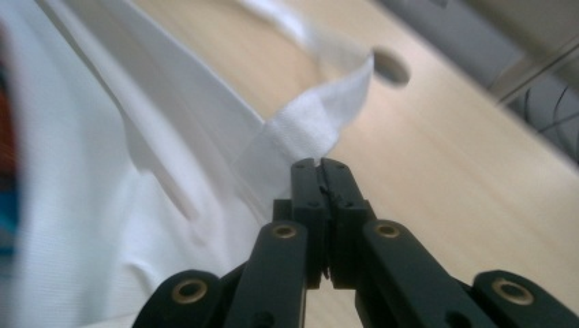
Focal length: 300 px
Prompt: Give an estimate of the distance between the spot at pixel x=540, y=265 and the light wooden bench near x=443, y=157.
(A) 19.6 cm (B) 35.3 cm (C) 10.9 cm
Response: (C) 10.9 cm

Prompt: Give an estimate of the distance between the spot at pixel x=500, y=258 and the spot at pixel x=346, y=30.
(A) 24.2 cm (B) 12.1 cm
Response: (A) 24.2 cm

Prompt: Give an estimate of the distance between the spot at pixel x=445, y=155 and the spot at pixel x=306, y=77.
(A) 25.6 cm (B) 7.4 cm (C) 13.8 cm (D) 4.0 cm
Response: (C) 13.8 cm

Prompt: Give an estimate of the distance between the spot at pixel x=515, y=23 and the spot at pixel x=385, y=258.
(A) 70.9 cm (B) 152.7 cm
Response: (B) 152.7 cm

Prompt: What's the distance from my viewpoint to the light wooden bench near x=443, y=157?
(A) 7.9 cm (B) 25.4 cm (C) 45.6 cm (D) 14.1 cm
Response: (B) 25.4 cm

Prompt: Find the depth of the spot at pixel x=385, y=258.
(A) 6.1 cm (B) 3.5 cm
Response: (A) 6.1 cm

